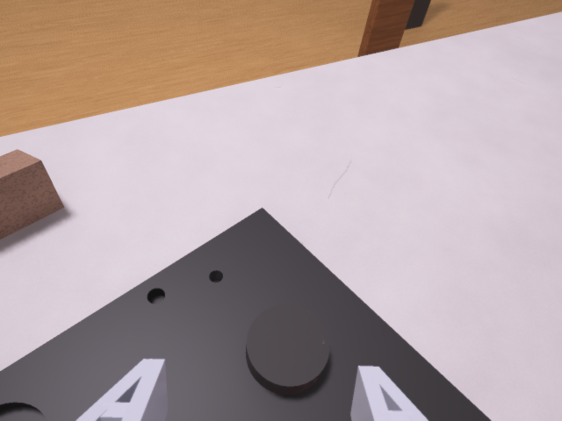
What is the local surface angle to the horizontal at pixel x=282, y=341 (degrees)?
0

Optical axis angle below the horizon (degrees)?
50

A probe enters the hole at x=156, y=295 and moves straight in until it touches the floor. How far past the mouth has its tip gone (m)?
0.006

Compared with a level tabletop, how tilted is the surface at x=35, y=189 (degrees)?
90

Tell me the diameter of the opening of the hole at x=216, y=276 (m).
0.006

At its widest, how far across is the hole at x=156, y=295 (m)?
0.007

